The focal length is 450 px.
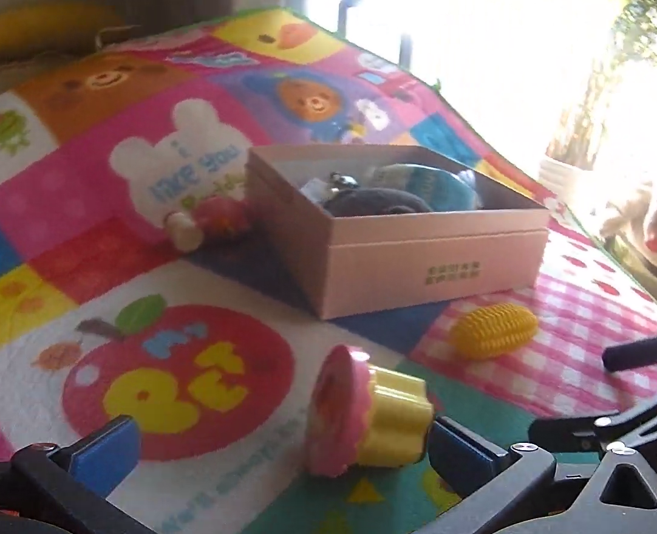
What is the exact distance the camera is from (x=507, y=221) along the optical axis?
320 mm

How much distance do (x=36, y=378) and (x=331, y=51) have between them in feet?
2.208

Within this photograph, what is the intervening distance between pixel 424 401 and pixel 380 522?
0.177 feet

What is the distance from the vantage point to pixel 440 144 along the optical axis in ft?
2.090

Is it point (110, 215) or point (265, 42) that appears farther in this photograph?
point (265, 42)

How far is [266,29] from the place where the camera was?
726 millimetres

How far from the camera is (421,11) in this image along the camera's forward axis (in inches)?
96.89

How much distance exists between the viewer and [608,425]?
6.31 inches

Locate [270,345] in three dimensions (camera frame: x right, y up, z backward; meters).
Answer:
(-0.034, -0.046, -0.265)

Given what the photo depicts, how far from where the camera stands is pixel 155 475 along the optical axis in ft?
0.562

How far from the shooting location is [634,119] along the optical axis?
1.409m

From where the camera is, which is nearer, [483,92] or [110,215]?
[110,215]

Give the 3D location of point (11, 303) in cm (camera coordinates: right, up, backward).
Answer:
(-23.4, -2.2, -27.7)

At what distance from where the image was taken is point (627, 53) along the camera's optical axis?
4.477 ft

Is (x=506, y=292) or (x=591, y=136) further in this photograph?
(x=591, y=136)

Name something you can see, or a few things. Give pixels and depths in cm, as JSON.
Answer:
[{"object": "cupcake", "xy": [369, 419], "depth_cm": 16.1}]

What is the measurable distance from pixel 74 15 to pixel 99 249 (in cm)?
82.1

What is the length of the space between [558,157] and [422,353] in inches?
69.41
